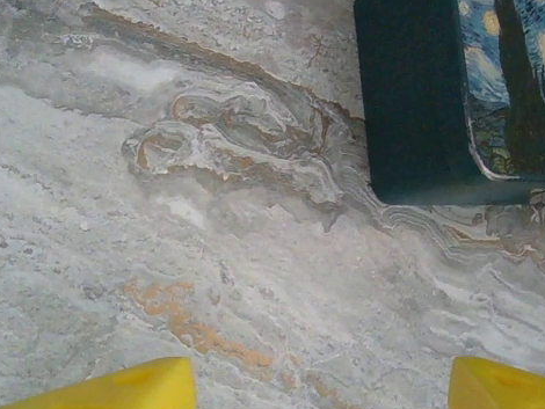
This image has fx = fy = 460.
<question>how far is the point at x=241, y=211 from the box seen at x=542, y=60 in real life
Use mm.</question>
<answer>approx 152 mm</answer>
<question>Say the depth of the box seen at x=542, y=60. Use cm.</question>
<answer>I'd say 19.4 cm.</answer>
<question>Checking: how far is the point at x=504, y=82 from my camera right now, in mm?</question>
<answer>About 182 mm from the camera.</answer>
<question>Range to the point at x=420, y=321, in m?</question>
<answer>Estimated at 0.235 m.</answer>
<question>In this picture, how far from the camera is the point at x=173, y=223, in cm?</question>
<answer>19.8 cm, roughly.</answer>
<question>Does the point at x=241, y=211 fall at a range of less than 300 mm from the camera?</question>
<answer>Yep.</answer>
